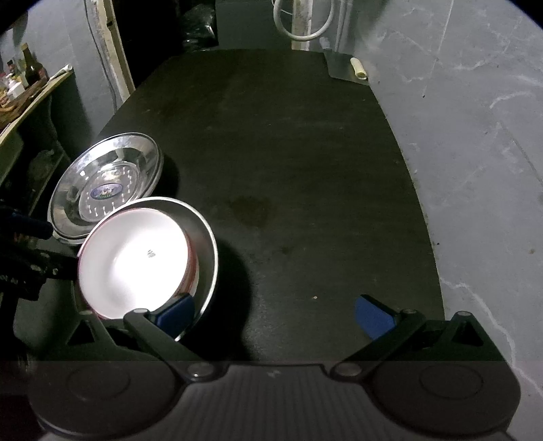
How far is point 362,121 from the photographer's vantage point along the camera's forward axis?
33.7 cm

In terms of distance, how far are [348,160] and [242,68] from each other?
1.092 feet

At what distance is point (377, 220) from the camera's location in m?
0.245

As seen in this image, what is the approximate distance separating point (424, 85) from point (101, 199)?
1.366 feet

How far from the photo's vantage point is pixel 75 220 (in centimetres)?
21.7

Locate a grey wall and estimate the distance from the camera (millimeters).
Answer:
[475,136], 159 millimeters

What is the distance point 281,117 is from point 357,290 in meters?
0.259

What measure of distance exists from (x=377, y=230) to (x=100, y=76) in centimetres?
115.7

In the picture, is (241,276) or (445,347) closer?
(445,347)

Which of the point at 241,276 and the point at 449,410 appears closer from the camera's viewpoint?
the point at 449,410

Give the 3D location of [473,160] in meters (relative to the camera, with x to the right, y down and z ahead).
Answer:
(0.179, -0.068, 0.167)

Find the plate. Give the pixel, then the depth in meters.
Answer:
[105,183], 0.256 meters

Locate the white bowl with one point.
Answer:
(136, 258)

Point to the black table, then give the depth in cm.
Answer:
(288, 170), 27.7 cm

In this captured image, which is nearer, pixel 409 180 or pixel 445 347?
pixel 445 347

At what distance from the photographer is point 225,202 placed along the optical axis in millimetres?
252

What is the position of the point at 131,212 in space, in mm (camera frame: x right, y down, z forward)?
(-110, -18, 170)

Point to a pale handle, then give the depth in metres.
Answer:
[358,68], 0.416 metres

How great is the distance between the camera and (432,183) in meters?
0.240

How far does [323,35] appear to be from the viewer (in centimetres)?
59.5

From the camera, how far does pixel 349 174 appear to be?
277mm

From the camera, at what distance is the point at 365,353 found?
0.064 m
